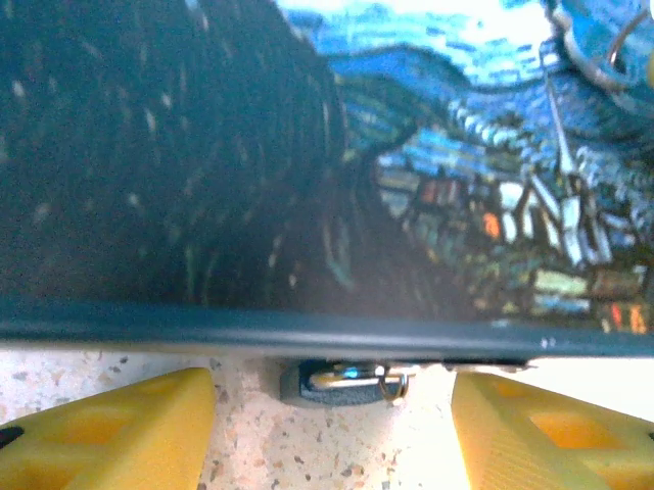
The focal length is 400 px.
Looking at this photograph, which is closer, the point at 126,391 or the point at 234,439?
the point at 126,391

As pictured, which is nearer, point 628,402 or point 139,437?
point 139,437

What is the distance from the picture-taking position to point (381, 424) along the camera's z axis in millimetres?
111

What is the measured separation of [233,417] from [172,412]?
0.104 feet

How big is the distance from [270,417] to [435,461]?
50mm

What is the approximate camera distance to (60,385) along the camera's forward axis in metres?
0.090

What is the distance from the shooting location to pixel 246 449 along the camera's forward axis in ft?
0.323

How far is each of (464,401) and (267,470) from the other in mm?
52

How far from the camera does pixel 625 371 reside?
14.7 cm

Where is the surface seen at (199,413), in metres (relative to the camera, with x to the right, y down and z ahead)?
(-0.027, 0.037, 0.085)

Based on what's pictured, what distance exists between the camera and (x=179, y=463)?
0.075 meters

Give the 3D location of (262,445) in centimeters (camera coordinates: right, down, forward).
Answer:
(-1.6, 5.1, 10.0)

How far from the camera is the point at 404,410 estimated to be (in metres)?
0.115

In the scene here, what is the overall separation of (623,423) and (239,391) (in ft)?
0.267

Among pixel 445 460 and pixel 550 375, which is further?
pixel 550 375

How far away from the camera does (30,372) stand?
0.292ft

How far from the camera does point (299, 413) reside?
105 mm
